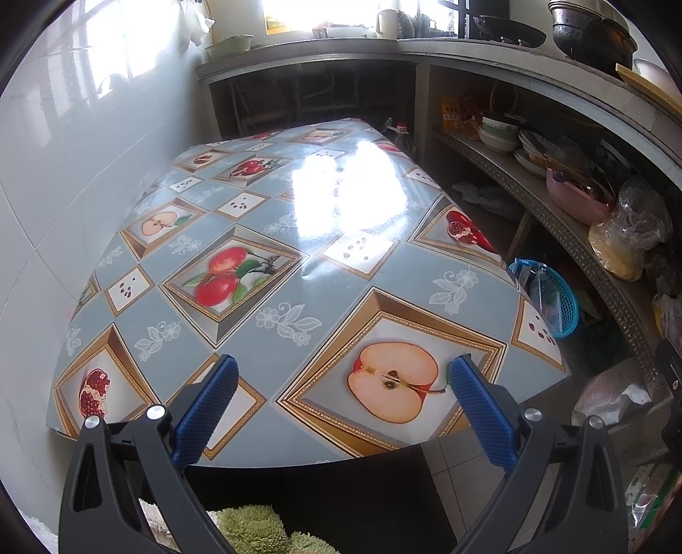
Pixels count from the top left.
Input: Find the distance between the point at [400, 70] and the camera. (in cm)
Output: 110.4 cm
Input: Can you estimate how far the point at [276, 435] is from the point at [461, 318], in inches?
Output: 7.0 in
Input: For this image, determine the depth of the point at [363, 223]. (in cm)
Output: 31.0 cm
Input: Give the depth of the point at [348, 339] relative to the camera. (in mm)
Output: 211 mm
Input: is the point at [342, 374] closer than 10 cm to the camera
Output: nope
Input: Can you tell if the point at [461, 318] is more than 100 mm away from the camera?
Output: yep
